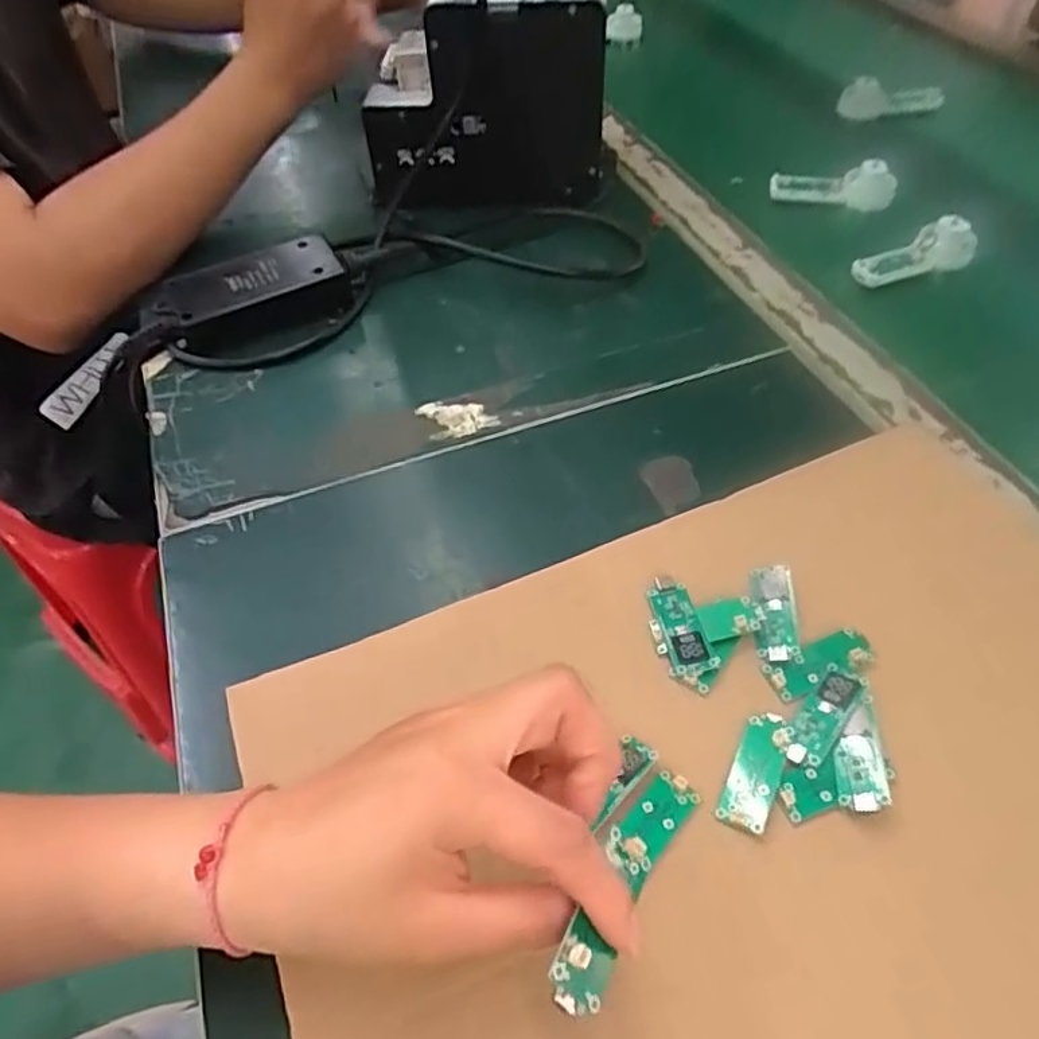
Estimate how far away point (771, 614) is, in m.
0.347
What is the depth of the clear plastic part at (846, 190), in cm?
61.4
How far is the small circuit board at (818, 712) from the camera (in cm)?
32.0
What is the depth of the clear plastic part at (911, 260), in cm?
54.3
